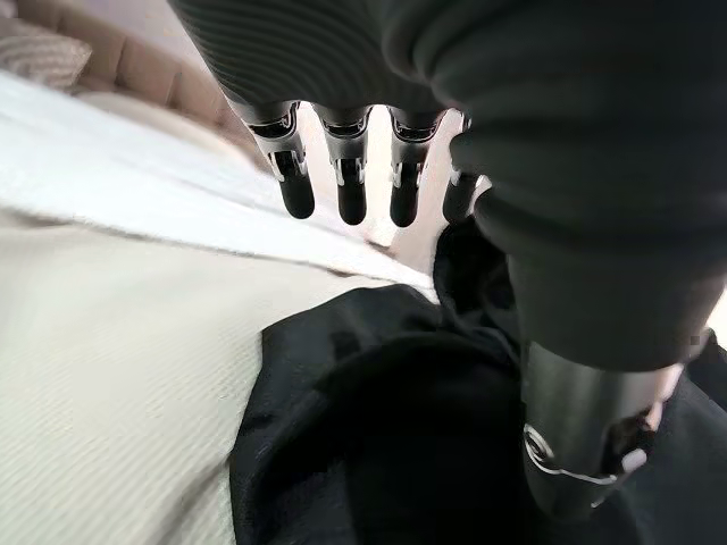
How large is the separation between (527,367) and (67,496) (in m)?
0.113

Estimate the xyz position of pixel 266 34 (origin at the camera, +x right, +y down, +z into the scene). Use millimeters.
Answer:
(-21, -51, 70)

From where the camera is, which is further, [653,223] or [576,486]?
[576,486]

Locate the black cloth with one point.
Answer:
(375, 444)

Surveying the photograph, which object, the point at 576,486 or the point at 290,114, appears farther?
the point at 290,114

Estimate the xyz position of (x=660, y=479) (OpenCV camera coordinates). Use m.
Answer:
(0.102, 0.066, 0.126)

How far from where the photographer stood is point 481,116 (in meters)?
0.061

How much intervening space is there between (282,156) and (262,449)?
104 millimetres

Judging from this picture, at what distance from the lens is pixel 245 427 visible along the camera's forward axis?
11.3 cm

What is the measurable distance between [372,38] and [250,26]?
2.4 cm

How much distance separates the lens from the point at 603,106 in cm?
4.7

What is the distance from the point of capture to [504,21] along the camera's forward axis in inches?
1.92

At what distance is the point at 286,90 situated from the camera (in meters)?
0.086

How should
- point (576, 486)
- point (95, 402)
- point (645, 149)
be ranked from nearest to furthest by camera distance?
point (645, 149) < point (576, 486) < point (95, 402)

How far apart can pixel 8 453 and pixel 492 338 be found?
14.7 centimetres

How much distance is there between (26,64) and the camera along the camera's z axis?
881 millimetres

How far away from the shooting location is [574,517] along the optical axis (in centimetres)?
8.3

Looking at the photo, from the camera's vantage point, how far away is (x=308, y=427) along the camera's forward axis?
10.9cm
